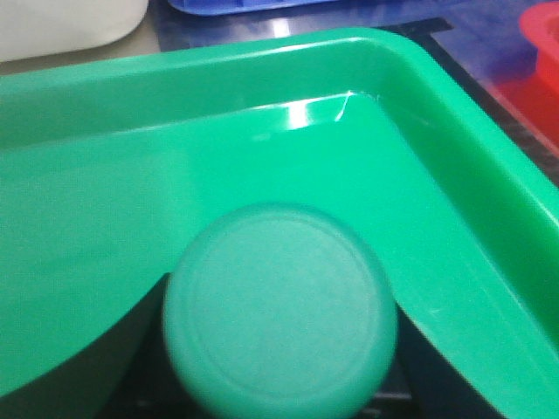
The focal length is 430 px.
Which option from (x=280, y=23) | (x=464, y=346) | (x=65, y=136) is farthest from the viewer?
(x=280, y=23)

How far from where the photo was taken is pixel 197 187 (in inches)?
7.98

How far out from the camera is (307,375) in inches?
2.49

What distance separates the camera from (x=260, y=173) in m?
0.21

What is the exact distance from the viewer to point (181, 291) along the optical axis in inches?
2.73

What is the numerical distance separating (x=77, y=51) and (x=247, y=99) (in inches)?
4.61

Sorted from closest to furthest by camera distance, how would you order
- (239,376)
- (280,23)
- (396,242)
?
1. (239,376)
2. (396,242)
3. (280,23)

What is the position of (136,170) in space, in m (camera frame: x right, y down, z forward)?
(-0.063, -0.010, 0.208)

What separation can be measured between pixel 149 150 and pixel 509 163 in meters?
0.16

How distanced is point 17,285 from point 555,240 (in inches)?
7.96

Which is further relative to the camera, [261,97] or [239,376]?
[261,97]

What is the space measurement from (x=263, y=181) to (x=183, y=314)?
142 millimetres

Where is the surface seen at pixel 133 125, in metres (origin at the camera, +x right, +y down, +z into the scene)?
(-0.070, -0.034, 0.224)

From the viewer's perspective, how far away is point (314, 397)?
6.2 cm

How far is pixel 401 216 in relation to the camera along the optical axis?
0.19 meters

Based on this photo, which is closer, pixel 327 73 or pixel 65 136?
pixel 65 136

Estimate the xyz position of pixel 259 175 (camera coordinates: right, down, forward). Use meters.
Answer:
(-0.004, -0.008, 0.209)

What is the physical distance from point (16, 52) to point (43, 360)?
187 millimetres

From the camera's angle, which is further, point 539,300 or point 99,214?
point 99,214

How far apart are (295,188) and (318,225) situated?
13.0 centimetres

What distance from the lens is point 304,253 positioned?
0.238ft

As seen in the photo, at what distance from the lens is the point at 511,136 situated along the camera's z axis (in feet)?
0.77

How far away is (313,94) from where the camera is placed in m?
0.24
